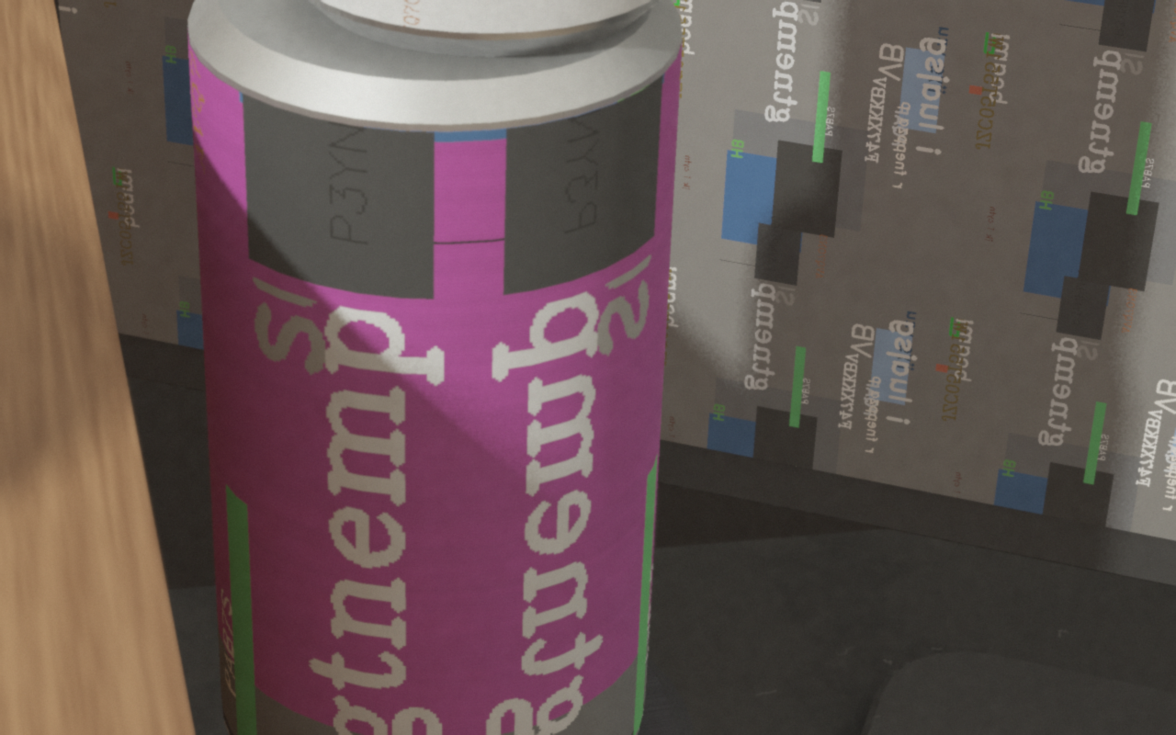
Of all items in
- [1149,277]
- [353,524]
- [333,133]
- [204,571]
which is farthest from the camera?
[204,571]

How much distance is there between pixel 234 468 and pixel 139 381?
48.8cm

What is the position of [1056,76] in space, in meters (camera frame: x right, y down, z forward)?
(0.086, -0.054, 0.471)

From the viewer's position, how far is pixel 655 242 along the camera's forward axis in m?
0.345

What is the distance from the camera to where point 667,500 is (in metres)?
0.899

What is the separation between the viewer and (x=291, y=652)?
1.189 feet

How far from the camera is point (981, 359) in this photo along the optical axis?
0.504 meters

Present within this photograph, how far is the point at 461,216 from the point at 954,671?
1.143 feet

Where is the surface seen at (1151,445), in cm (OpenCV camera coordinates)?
(11.1, 1.5, 50.2)

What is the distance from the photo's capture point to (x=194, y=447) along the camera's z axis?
851 millimetres

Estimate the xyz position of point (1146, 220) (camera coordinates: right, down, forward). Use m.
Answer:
(0.105, -0.028, 0.479)

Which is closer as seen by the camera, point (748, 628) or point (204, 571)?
point (748, 628)

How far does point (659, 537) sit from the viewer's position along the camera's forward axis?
0.907m

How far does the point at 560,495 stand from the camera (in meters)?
0.349

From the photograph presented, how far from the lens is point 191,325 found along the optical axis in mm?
560

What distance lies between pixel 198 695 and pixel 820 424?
19.6 centimetres

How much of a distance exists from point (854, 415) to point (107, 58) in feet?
0.565

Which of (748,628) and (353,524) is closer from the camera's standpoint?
(353,524)

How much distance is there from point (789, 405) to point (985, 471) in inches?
1.65

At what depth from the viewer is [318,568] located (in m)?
0.352

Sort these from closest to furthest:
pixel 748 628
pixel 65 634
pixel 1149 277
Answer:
pixel 65 634
pixel 1149 277
pixel 748 628

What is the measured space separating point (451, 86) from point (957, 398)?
0.719 ft
